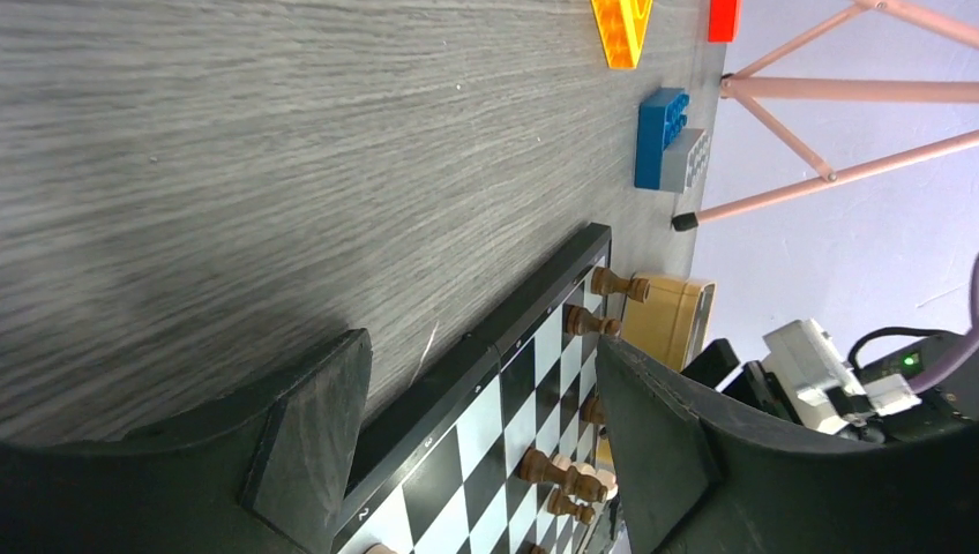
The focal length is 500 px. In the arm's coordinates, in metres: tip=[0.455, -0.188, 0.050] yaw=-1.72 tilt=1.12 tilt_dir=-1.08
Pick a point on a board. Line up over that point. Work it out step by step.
Board: pixel (440, 499)
Going straight down, the gripper lands at: (396, 318)
Error right in the image: about 0.005 m
Error up in the image: about -0.071 m
Image right, in the arm's axes = (cos(yaw), sin(yaw)) = (cos(-1.72), sin(-1.72)) = (-0.149, -0.989)
Image up, in the arm's axes = (-sin(yaw), cos(yaw)) = (0.989, -0.149)
Move = error right * image right + error up * image up = 0.005 * (-0.149, -0.989) + (-0.071) * (0.989, -0.149) = (-0.071, 0.006) m
New position = tip + move = (0.455, -0.188) + (-0.071, 0.006) = (0.384, -0.182) m
Distance to move = sqrt((-0.071)^2 + 0.006^2) = 0.071 m
Lined up already (within 0.02 m)? 0.071 >= 0.02, so no
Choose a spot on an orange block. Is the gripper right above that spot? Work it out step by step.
Orange block: pixel (623, 57)
Going straight down, the gripper lands at: (396, 318)
Error right in the image: about 0.186 m
Error up in the image: about 0.099 m
Image right, in the arm's axes = (cos(yaw), sin(yaw)) = (cos(-1.72), sin(-1.72)) = (-0.149, -0.989)
Image up, in the arm's axes = (-sin(yaw), cos(yaw)) = (0.989, -0.149)
Move = error right * image right + error up * image up = 0.186 * (-0.149, -0.989) + 0.099 * (0.989, -0.149) = (0.070, -0.199) m
New position = tip + move = (0.455, -0.188) + (0.070, -0.199) = (0.525, -0.387) m
Distance to move = sqrt(0.070^2 + (-0.199)^2) = 0.211 m
Lined up (within 0.02 m)? 0.211 >= 0.02, so no
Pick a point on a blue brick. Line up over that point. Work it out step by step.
Blue brick: pixel (660, 109)
Going straight down, the gripper lands at: (396, 318)
Error right in the image: about 0.268 m
Error up in the image: about 0.073 m
Image right, in the arm's axes = (cos(yaw), sin(yaw)) = (cos(-1.72), sin(-1.72)) = (-0.149, -0.989)
Image up, in the arm's axes = (-sin(yaw), cos(yaw)) = (0.989, -0.149)
Move = error right * image right + error up * image up = 0.268 * (-0.149, -0.989) + 0.073 * (0.989, -0.149) = (0.032, -0.276) m
New position = tip + move = (0.455, -0.188) + (0.032, -0.276) = (0.487, -0.464) m
Distance to move = sqrt(0.032^2 + (-0.276)^2) = 0.278 m
Lined up already (within 0.02 m)? 0.278 >= 0.02, so no
